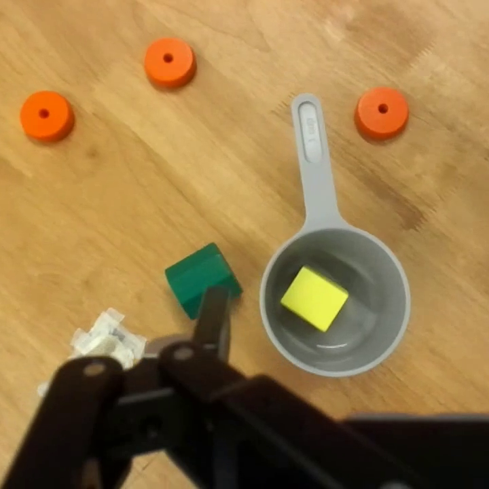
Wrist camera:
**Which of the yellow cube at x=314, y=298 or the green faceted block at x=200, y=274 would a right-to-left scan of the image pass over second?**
The green faceted block

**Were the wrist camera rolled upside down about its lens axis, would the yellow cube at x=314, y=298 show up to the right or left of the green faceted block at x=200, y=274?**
Left

